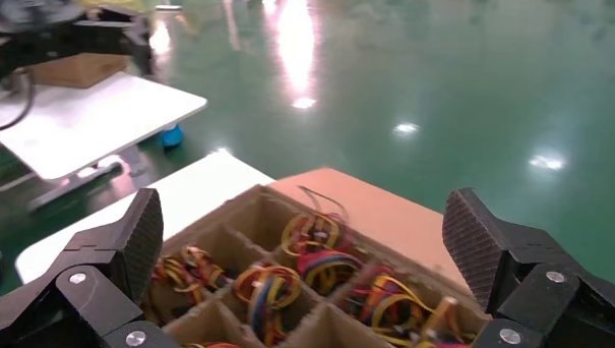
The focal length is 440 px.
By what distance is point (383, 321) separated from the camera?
1.400ft

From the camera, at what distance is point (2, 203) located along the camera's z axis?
211.5 cm

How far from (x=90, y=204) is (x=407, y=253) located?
197.5cm

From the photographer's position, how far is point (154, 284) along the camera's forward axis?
495 mm

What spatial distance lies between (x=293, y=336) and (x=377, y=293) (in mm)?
91

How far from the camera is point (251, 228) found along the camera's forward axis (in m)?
0.606

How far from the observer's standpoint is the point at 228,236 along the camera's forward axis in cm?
56.5

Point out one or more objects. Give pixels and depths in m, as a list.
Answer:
- box (315,336): 0.443 m

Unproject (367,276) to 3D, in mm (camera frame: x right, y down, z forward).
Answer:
(60, 105, 459)

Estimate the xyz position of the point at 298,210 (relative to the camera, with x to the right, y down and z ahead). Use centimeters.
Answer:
(-1.3, 4.7, 57.3)

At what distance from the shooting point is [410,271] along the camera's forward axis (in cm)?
47.3

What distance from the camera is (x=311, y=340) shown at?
441mm

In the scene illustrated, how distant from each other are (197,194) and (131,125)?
1.781 ft

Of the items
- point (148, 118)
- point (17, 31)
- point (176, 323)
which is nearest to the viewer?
point (17, 31)

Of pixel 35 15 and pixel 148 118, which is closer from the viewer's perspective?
pixel 35 15

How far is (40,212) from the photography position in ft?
6.689

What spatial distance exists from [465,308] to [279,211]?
26.3 centimetres

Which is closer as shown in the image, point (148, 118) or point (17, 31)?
point (17, 31)
